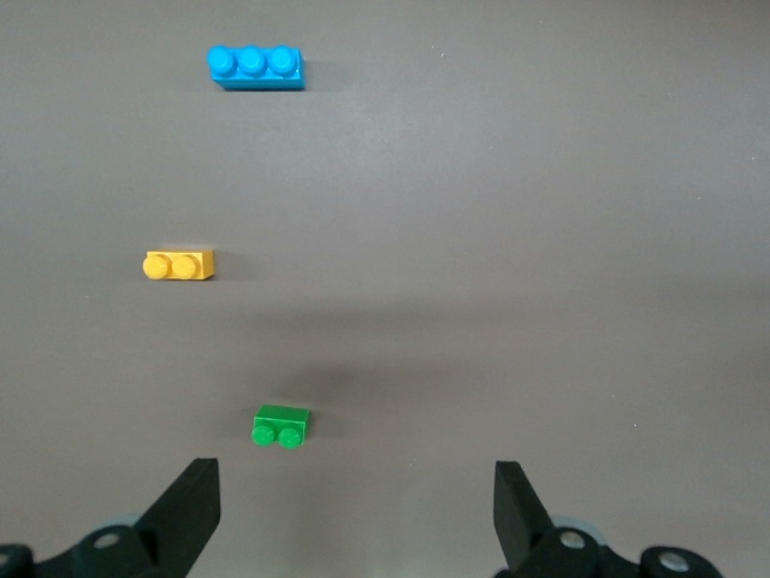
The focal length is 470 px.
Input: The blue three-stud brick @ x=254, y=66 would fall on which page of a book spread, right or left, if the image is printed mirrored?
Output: right
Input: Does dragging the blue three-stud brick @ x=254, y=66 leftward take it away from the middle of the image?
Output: yes
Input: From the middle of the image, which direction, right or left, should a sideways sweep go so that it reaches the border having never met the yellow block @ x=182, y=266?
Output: right
